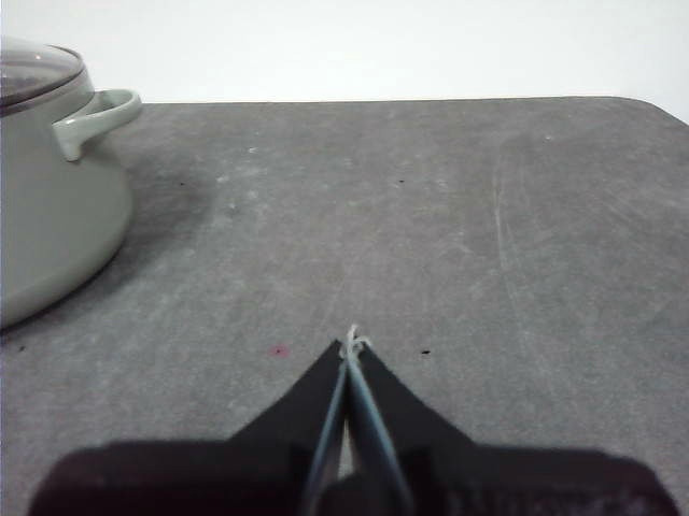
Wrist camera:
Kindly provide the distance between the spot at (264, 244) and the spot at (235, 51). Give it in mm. The distance separating the spot at (264, 244) and the spot at (235, 51) is roughly 415 millimeters.
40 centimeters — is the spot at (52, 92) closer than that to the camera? yes
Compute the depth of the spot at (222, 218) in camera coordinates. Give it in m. The estimated depth of the spot at (222, 218) from the camera is 0.432 meters.
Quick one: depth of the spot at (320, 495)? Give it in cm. The camera is separated from the spot at (320, 495) by 8.7 centimeters.
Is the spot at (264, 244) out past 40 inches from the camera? no
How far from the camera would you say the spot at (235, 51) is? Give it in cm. The z-distance from the camera to the spot at (235, 51) is 68.6 centimeters.
